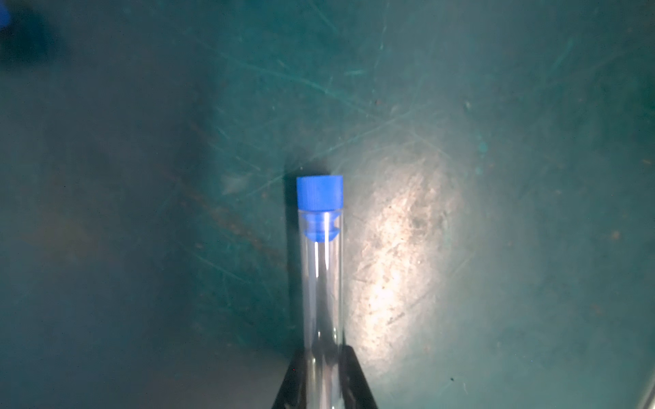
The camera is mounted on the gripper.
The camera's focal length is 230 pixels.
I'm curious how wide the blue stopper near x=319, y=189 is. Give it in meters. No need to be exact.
0.01 m
